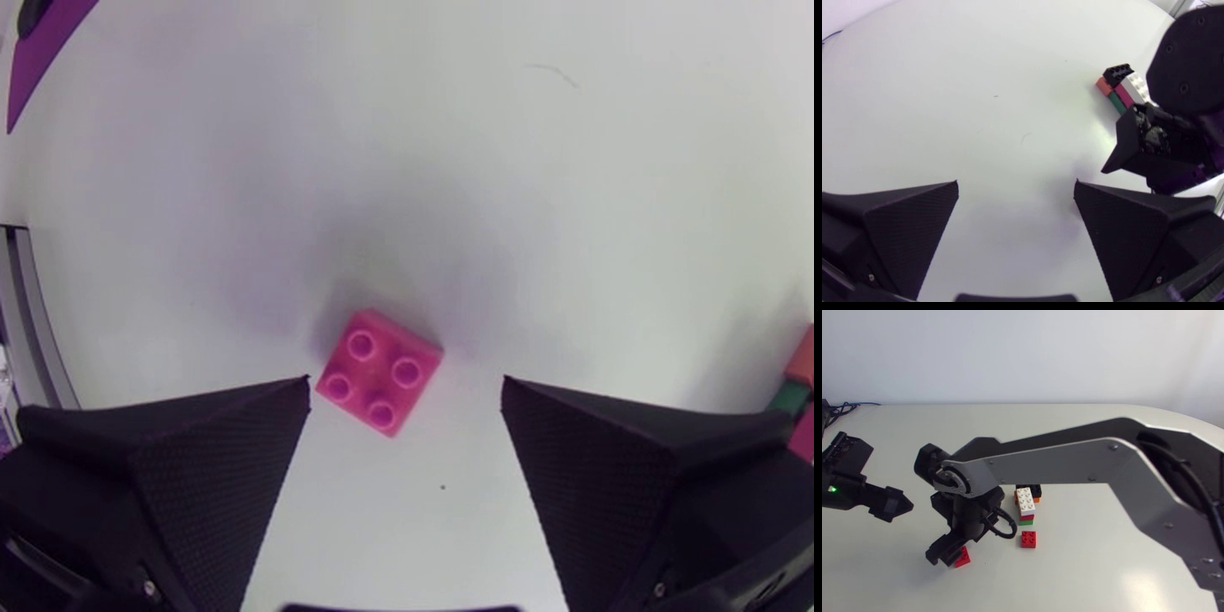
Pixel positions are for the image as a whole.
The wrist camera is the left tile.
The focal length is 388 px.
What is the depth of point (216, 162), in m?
0.151
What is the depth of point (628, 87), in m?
0.125
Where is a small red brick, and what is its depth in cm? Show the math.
Pixel: (380, 371)
Endpoints: (335, 346), (419, 396)
Size in the image = √((419 − 335)² + (396 − 346)²) = 98 px
True size ≈ 3.2 cm
Depth = focal length × true size / size in the image = 388 × 3.2 / 98 = 12.7 cm
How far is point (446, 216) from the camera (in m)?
0.135
